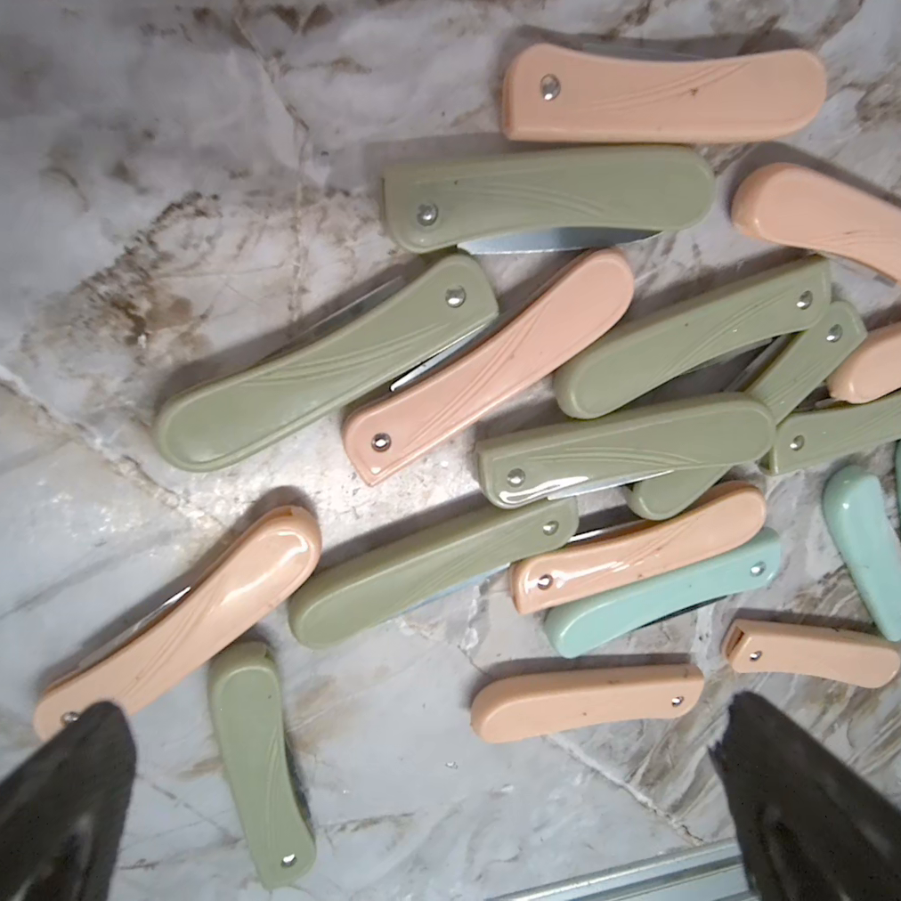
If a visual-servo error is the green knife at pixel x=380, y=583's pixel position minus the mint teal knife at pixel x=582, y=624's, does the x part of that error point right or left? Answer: left
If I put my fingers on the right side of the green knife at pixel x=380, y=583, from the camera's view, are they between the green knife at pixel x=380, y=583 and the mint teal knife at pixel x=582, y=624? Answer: yes
